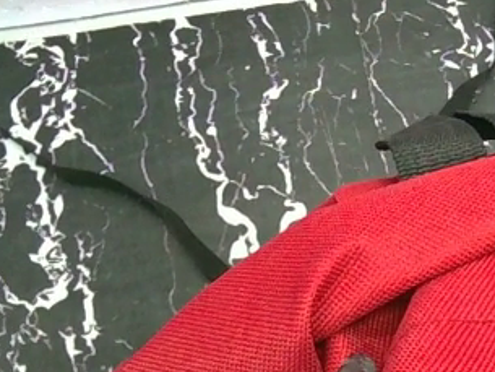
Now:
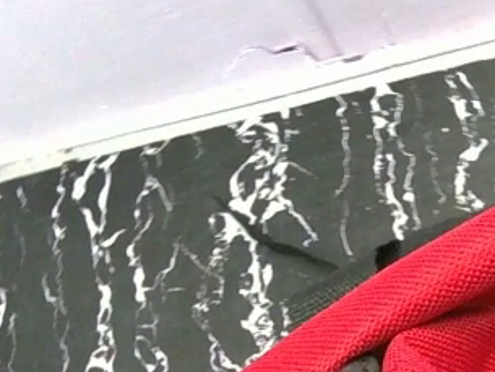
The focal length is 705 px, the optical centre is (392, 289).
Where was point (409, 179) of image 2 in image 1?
[212, 114]
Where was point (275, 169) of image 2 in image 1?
[63, 96]
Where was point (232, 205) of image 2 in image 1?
[14, 131]
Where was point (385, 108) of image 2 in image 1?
[184, 41]
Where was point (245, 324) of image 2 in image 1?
[34, 257]
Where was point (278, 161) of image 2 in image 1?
[66, 88]
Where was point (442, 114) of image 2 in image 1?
[244, 52]
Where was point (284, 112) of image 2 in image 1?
[72, 37]
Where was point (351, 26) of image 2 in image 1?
out of view
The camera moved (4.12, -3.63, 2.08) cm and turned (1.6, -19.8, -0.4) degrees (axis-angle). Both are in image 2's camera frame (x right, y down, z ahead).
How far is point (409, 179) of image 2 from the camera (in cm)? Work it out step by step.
Same point in image 1: (212, 114)
Lens distortion: small
Without the rotation = (212, 114) rotated by (-1.6, 19.8, 0.4) degrees = (461, 139)
Parallax in x = 461 - 409 = 52 px
Pixels from centre = 461 - 392 = 69 px
Depth = (focal length · move right - pixels from centre · move ahead) / parallax = (705 · 4.12 - 69 · 2.08) / 52 = (2904.6 - 143.52) / 52 = 2761.08 / 52 = 53.1 cm
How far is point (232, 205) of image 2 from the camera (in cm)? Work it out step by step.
Same point in image 1: (14, 131)
Lens distortion: too large to triangulate
Depth ≈ 57.5 cm
